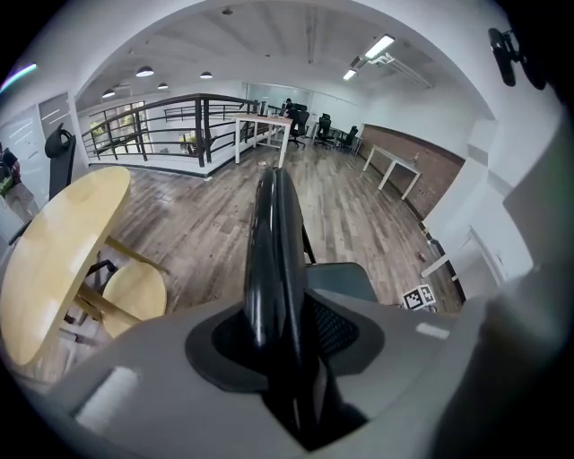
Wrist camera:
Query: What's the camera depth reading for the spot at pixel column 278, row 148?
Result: around 3.1 metres
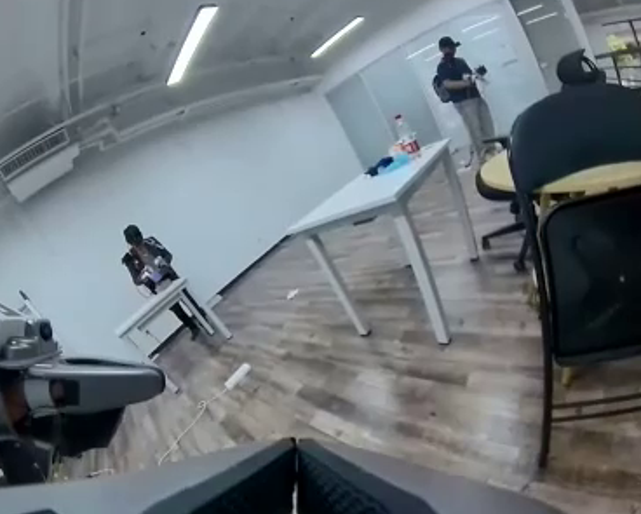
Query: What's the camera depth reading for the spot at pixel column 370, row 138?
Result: around 6.1 metres
